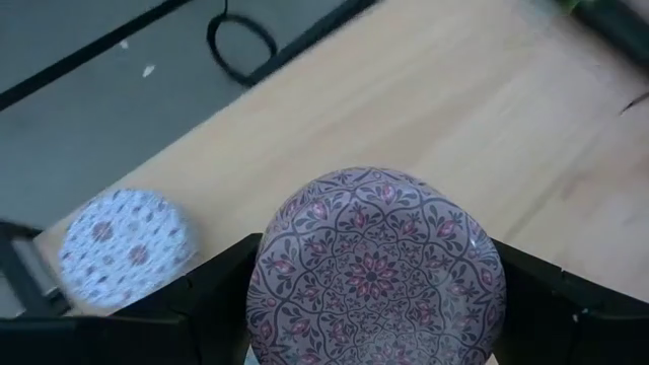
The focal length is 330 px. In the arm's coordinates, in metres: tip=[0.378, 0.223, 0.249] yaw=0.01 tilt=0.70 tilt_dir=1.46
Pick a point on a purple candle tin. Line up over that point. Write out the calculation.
Purple candle tin: pixel (377, 269)
Spot straight below the gripper: (357, 243)
Error right in the picture ≈ -0.003 m
Error up in the picture ≈ -0.012 m
Picture right, in the arm's axes = (cos(yaw), sin(yaw)) = (cos(0.01), sin(0.01)) = (1.000, 0.010)
Picture up, in the arm's axes = (-sin(yaw), cos(yaw)) = (-0.010, 1.000)
Move = error right × picture right + error up × picture up = -0.003 × (1.000, 0.010) + (-0.012) × (-0.010, 1.000) = (-0.003, -0.012) m
Goal = tip + move = (0.378, 0.223) + (-0.003, -0.012) = (0.375, 0.211) m
Length of the move = √((-0.003)² + (-0.012)²) = 0.012 m
Lined up to begin with (within 0.02 m)? 0.012 < 0.02, so yes
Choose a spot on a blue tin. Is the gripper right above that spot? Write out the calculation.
Blue tin: pixel (126, 246)
Spot straight below the gripper: (357, 243)
Error right in the picture ≈ -0.105 m
Error up in the picture ≈ 0.007 m
Picture right, in the arm's axes = (cos(yaw), sin(yaw)) = (cos(0.01), sin(0.01)) = (1.000, 0.010)
Picture up, in the arm's axes = (-sin(yaw), cos(yaw)) = (-0.010, 1.000)
Move = error right × picture right + error up × picture up = -0.105 × (1.000, 0.010) + 0.007 × (-0.010, 1.000) = (-0.105, 0.006) m
Goal = tip + move = (0.378, 0.223) + (-0.105, 0.006) = (0.273, 0.229) m
Length of the move = √((-0.105)² + 0.006²) = 0.105 m
Lined up (within 0.02 m)? 0.105 ≥ 0.02, so no
